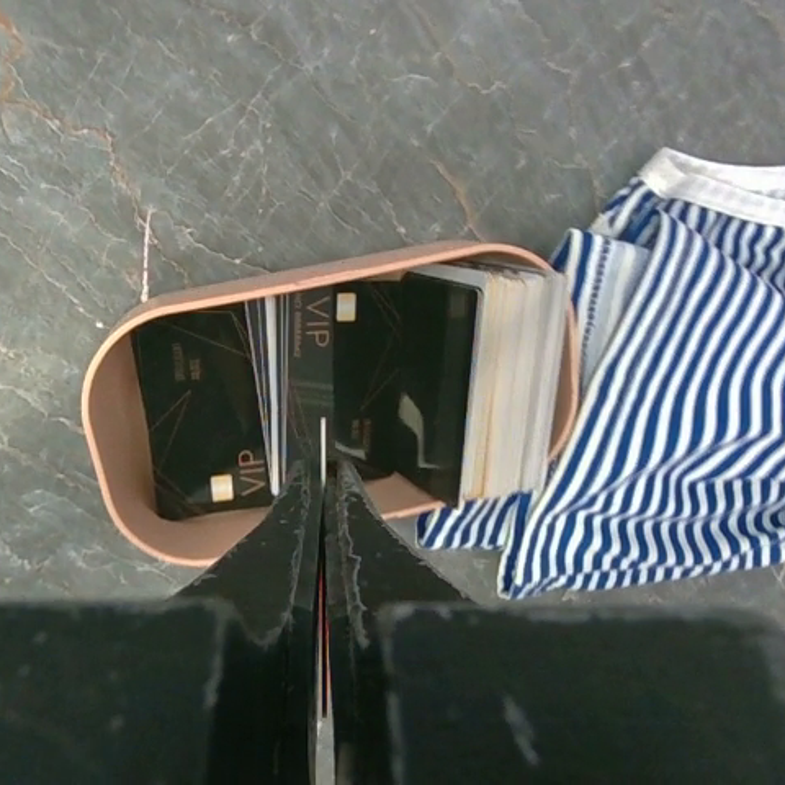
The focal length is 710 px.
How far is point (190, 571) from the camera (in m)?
0.317
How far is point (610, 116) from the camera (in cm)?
30.5
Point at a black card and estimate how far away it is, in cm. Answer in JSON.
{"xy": [439, 301], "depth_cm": 26.8}
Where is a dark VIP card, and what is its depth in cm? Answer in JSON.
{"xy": [193, 352], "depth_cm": 27.4}
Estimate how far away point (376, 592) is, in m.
0.079
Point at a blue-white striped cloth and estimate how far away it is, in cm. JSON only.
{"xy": [761, 453], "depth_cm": 30.9}
